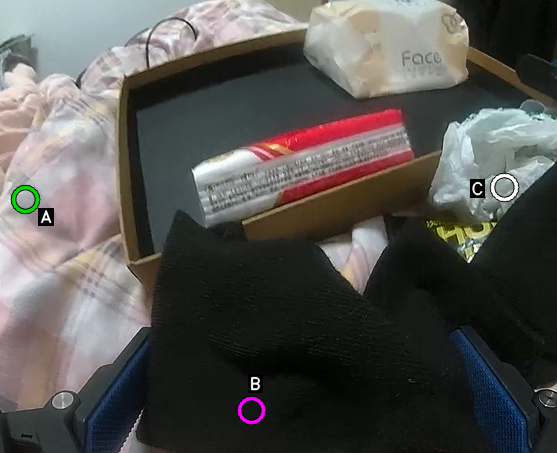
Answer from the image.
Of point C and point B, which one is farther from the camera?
point C
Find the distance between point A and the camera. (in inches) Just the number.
5.5
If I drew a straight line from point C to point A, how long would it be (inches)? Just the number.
9.4
